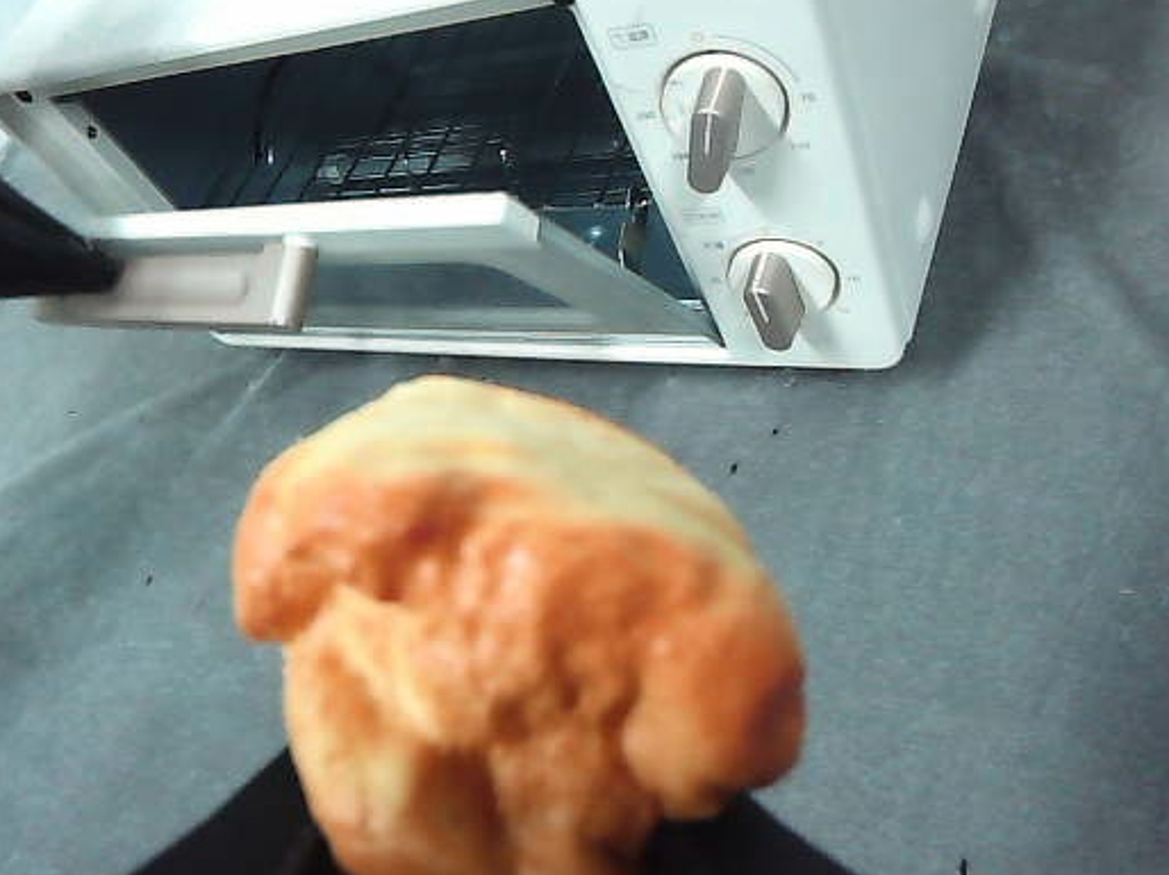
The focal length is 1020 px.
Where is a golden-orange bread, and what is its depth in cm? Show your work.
Location: (537, 630)
Edges: (274, 464), (684, 817)
Size in the image = sqrt((684 - 274)^2 + (817 - 464)^2) = 541 px
True size: about 4.4 cm
Distance = focal length * true size / size in the image = 1020 * 4.4 / 541 = 8.3 cm
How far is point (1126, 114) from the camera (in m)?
0.412
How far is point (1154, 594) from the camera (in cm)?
31.4
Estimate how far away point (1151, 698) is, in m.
0.300
